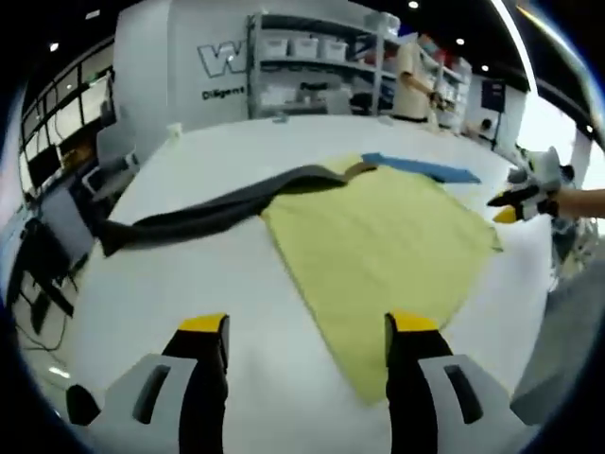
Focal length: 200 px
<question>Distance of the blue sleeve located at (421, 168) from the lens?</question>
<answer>437 mm</answer>
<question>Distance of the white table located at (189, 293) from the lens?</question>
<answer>173 mm</answer>
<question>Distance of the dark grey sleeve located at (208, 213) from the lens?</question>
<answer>260 mm</answer>
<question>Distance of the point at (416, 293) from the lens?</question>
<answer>179 mm</answer>
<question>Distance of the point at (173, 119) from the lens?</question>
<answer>1772 mm</answer>
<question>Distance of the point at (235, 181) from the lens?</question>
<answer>351 mm</answer>
